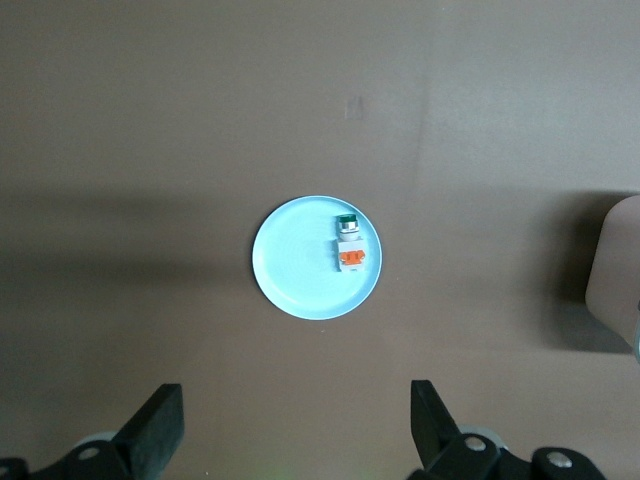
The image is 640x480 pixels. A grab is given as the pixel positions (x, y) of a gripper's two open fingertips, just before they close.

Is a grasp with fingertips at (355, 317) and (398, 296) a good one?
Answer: No

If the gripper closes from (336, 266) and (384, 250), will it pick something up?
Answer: Yes

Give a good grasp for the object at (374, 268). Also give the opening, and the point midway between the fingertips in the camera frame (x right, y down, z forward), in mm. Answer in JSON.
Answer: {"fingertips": [[331, 257], [387, 255]], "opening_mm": 80, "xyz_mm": [52, 18, 563]}

